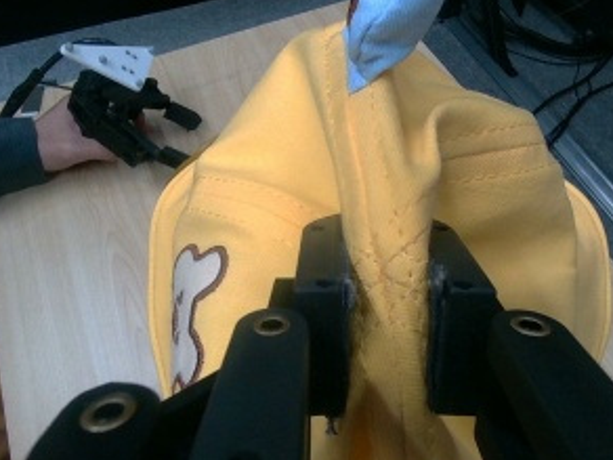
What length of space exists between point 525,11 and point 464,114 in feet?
6.169

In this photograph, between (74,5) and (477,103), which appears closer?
(477,103)

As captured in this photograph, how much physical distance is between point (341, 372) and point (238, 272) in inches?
1.75

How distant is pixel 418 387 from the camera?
84 mm

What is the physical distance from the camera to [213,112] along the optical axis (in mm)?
591

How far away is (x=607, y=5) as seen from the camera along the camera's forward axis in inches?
53.51

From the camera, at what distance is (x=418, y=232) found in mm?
88

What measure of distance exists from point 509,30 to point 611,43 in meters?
0.359

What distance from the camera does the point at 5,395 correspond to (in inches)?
16.56

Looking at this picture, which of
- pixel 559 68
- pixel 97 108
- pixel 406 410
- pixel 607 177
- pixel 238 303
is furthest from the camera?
pixel 559 68

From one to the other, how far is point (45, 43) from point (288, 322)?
1.765 m

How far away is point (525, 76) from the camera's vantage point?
1.492 metres

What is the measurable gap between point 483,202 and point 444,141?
2.3 cm

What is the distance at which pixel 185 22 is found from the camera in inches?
61.94

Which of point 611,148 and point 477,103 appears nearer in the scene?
point 477,103

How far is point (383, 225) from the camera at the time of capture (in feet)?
0.290

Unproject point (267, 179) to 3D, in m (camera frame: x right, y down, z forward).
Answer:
(-0.010, -0.014, 0.125)

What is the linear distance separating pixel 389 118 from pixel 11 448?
0.460 meters

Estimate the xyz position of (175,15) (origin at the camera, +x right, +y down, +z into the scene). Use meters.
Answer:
(-0.446, -0.731, 1.582)

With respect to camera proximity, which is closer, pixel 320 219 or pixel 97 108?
pixel 320 219

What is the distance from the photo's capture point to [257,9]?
158.8 centimetres

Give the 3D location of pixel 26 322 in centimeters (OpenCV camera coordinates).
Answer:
(-27.1, 9.0, 45.3)

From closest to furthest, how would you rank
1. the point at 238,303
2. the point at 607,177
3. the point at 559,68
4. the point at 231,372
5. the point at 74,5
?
the point at 231,372
the point at 238,303
the point at 607,177
the point at 74,5
the point at 559,68
